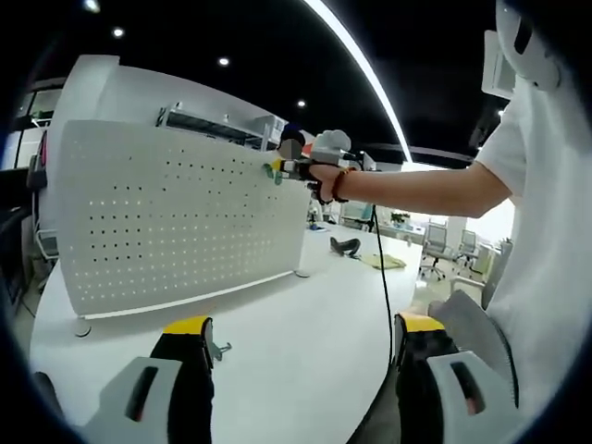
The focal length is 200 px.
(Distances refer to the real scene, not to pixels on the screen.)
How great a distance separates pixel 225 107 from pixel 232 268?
3184 millimetres

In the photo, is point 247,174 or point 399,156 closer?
point 247,174

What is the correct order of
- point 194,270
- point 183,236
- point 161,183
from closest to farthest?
point 161,183 → point 183,236 → point 194,270

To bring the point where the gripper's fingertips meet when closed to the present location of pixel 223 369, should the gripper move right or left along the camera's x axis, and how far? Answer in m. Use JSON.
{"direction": "left", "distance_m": 0.121}

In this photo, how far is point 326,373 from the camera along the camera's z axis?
0.861 feet

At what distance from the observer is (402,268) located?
0.907m

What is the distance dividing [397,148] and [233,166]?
551.5 centimetres

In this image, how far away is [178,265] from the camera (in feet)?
1.177

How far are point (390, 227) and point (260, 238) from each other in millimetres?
3360

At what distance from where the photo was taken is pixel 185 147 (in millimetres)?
316

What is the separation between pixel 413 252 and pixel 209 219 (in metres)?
1.443

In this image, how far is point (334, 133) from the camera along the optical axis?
0.354 m

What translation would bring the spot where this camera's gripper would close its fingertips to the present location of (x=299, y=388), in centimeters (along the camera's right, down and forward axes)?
(0.0, 19.9, 9.9)

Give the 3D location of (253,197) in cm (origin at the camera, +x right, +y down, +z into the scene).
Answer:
(-12.1, -7.4, 49.0)

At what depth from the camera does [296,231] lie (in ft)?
2.181

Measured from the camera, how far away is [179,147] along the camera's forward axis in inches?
12.02

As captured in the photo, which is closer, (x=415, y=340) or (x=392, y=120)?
(x=415, y=340)

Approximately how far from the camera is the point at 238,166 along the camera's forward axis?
428 millimetres

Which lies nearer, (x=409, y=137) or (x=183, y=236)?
(x=183, y=236)

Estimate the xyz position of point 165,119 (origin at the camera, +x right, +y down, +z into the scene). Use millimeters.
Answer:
(-1446, -1134, 1477)

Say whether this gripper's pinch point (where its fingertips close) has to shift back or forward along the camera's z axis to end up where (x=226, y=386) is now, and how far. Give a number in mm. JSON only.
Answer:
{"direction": "forward", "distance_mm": 76}

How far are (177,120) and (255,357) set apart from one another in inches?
103.40

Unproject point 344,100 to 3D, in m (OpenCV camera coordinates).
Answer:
(0.846, -2.445, 3.166)

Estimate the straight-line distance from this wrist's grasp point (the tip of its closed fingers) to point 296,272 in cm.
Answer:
58.7

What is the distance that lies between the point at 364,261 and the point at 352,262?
0.082m

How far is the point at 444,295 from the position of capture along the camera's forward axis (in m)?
2.330

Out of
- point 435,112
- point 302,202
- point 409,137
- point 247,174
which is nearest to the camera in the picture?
point 247,174
